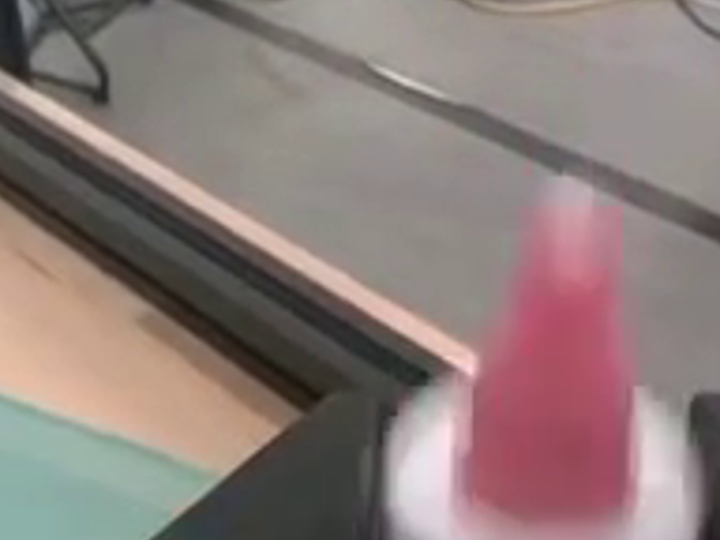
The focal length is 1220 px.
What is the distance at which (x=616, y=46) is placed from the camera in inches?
98.49

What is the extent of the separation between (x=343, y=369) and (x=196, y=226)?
0.228 feet

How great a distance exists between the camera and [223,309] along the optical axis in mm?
299

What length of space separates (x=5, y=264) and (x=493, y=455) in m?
0.269

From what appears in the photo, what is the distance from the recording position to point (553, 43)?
2.520m

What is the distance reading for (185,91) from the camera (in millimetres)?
2336

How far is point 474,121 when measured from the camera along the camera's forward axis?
7.281 feet

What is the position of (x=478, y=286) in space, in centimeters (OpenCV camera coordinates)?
(17.5, 2.4, 178.7)

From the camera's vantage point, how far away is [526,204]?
1979 millimetres

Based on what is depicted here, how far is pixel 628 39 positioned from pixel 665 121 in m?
0.374

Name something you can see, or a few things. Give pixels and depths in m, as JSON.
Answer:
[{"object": "pink-tipped bottle", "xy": [534, 481], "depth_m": 0.090}]

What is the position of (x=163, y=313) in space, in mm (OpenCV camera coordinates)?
(-50, 11, 315)

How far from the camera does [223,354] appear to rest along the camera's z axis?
0.986 feet

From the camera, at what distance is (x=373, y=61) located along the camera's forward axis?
96.42 inches
